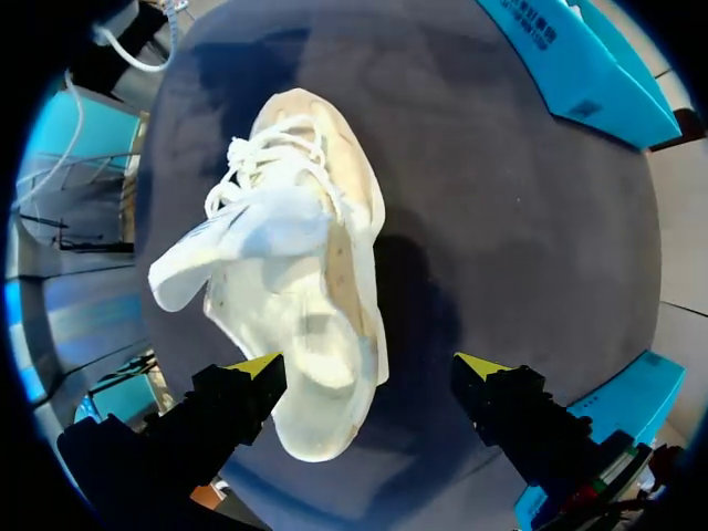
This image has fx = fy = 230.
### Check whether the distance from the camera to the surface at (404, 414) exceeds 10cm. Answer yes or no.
yes

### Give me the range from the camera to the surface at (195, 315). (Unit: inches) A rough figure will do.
about 9in

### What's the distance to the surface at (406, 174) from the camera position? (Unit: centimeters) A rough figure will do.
about 20cm

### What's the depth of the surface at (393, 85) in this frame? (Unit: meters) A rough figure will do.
about 0.19m

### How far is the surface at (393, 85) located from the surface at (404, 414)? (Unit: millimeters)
about 362mm

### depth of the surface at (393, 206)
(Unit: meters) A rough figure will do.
about 0.20m

